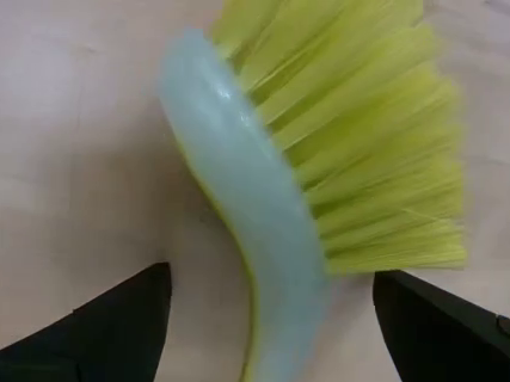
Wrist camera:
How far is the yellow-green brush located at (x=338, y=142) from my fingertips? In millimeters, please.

46 mm

